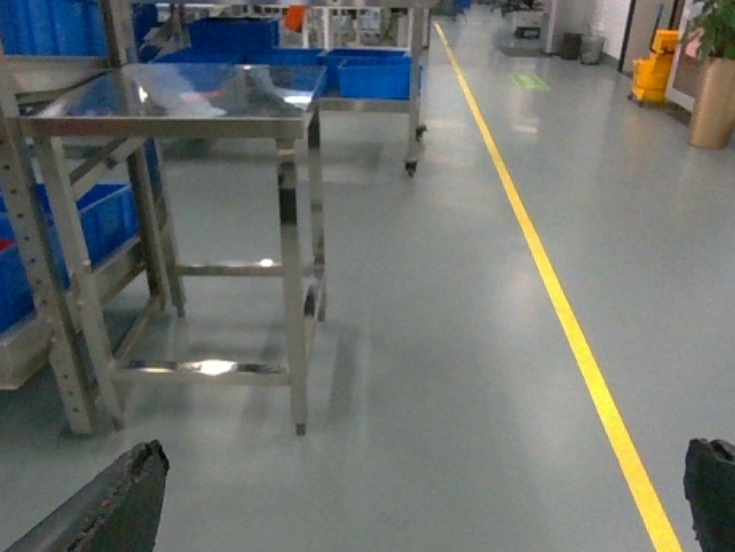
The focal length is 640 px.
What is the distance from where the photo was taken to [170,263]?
2034 millimetres

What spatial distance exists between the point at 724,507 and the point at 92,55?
1.961 meters

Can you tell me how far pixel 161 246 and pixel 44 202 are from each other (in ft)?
1.191

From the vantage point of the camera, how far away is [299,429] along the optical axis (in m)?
1.595

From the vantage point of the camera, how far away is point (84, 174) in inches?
55.64

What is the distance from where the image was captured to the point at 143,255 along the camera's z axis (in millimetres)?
2047

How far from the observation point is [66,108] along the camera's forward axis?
131.4cm

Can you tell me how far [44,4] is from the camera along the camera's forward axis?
1.544 meters

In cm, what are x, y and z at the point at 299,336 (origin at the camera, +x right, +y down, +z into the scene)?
(-15.7, 14.0, 146.6)

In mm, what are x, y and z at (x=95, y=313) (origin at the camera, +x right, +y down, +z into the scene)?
(-621, 88, 1460)

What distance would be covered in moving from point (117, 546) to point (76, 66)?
176.8 cm

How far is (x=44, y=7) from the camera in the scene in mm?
1545

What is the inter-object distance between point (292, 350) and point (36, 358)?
22.15 inches

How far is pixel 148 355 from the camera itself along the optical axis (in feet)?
6.300

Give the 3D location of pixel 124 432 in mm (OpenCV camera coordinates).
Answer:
(-615, 397, 1596)

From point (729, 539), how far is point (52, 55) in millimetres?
1793

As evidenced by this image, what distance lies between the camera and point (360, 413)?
1684mm
